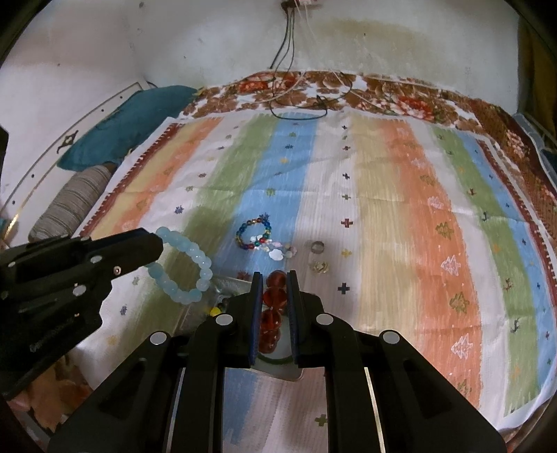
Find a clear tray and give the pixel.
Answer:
[222, 284]

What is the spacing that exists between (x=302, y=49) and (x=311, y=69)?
10.5 centimetres

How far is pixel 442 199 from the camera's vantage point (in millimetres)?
341

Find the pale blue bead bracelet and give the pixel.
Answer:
(184,267)

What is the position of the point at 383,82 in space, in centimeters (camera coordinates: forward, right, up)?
(65.1, 42.4, 58.6)

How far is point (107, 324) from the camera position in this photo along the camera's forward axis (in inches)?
9.84

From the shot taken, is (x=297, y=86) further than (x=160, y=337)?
Yes

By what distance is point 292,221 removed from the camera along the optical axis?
1.159 feet

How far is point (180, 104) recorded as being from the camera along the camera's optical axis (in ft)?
2.596

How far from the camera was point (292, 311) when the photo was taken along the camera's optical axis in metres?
0.090

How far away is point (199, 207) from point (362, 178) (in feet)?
1.080

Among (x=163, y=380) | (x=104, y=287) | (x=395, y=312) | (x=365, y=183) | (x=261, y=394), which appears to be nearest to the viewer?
(x=163, y=380)

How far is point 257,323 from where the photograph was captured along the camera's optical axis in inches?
3.32

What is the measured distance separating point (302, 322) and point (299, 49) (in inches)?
39.71

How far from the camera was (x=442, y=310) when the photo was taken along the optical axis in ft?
0.714

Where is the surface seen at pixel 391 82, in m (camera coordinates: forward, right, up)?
(0.648, 0.468, 0.596)

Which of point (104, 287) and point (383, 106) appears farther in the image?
point (383, 106)

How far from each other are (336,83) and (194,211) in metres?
0.743

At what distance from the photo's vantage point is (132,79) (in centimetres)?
78.6
